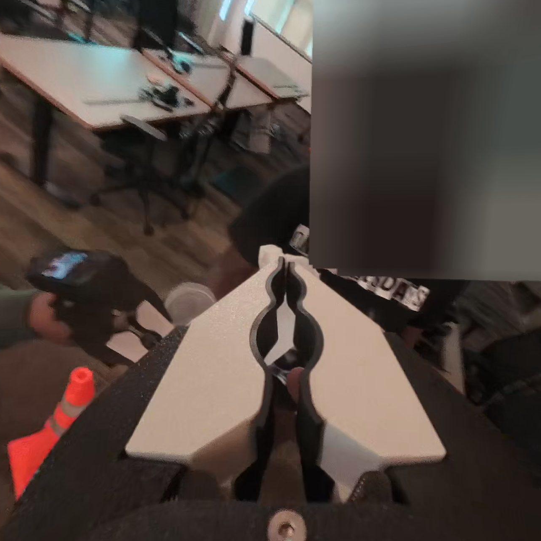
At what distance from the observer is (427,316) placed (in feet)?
2.49

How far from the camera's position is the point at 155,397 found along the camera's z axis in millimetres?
74

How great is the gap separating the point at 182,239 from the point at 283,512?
264.1cm

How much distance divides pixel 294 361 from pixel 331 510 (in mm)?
394

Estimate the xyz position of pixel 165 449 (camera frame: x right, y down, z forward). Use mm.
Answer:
(-20, 35, 63)

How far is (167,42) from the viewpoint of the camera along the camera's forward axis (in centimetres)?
353.7

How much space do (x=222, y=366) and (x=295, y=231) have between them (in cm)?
61.5

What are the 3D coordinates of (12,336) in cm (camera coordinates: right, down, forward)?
(-26.6, 7.1, 36.3)

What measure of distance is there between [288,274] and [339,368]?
0.173 feet

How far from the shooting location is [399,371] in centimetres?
7.8

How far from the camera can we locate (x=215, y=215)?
3.02 m

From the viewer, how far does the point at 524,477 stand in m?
0.06

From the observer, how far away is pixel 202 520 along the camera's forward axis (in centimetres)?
4.9

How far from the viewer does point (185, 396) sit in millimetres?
74

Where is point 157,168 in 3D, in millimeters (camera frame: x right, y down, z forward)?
(-693, -619, 2217)

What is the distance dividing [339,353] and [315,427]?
0.02 meters

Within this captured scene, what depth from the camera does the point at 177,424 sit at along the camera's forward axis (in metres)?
0.07
